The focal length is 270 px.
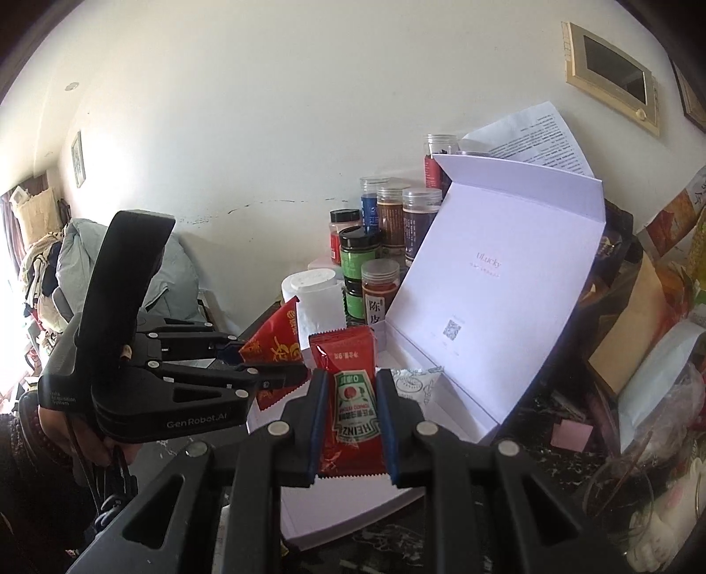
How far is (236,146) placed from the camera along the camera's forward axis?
565 mm

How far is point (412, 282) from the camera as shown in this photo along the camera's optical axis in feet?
1.202

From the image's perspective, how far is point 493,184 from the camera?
27.1 cm

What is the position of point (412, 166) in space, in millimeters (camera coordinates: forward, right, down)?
(453, 117, -262)

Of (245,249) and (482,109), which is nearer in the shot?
(482,109)

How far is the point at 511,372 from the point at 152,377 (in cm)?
28.4

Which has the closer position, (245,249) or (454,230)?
(454,230)

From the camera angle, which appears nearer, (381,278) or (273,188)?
(381,278)

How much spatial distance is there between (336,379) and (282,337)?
0.263 feet

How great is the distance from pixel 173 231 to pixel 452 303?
0.969 metres

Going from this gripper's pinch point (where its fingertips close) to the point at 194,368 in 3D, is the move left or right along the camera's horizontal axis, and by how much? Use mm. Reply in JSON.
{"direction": "left", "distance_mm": 88}

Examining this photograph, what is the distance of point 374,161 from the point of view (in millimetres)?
475

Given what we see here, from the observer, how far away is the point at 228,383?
0.136m

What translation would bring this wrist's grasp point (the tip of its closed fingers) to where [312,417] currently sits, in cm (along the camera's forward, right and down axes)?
(-4.6, -1.4, 0.0)

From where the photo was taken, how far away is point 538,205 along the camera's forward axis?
22.7cm

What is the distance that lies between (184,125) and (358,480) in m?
0.967

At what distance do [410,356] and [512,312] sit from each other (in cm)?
15.5

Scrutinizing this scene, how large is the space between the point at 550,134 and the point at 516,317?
0.343 metres

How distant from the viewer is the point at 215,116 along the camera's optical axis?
1.756ft

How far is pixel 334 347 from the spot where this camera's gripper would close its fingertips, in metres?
0.019

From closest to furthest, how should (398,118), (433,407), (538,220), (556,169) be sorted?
(556,169) → (538,220) → (433,407) → (398,118)

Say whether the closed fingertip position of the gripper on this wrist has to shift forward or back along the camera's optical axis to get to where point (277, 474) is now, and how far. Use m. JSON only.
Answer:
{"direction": "back", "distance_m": 0.067}

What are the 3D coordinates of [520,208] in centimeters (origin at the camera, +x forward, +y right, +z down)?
(24.6, 19.1, -10.9)

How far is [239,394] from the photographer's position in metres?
0.128

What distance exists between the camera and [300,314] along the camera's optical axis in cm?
36.4

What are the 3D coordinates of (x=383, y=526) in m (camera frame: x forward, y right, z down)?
(0.198, 0.033, 0.216)

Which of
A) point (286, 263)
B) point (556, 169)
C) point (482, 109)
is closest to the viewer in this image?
point (556, 169)
